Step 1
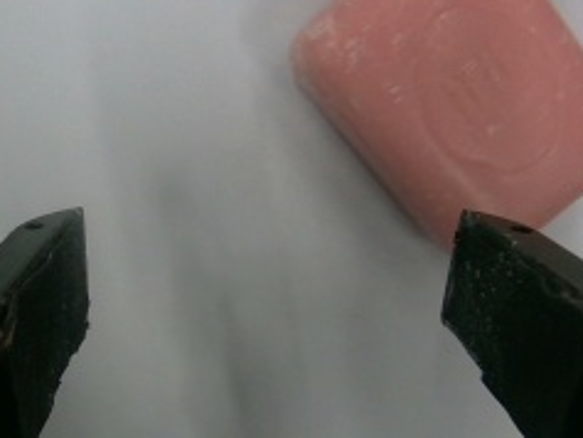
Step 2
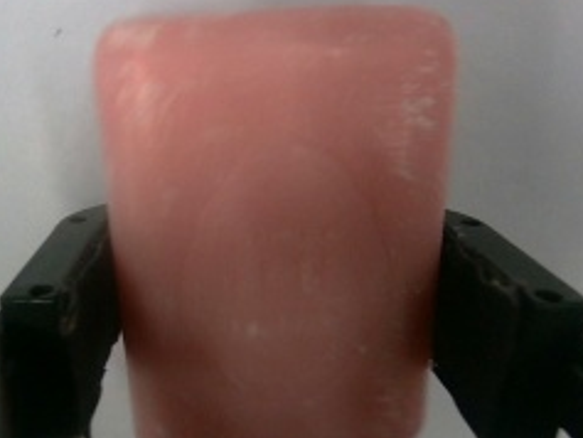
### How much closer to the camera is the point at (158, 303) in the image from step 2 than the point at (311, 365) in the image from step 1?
95 millimetres

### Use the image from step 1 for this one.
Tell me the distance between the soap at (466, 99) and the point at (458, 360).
89 millimetres

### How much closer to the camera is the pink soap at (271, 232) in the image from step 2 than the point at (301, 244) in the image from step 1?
89 millimetres

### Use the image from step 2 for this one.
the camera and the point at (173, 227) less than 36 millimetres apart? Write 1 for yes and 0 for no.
0

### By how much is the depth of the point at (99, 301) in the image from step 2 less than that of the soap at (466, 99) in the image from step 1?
60 millimetres

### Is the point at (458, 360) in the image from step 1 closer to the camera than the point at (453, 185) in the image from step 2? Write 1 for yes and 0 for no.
0

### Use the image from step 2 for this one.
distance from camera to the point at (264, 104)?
70 millimetres

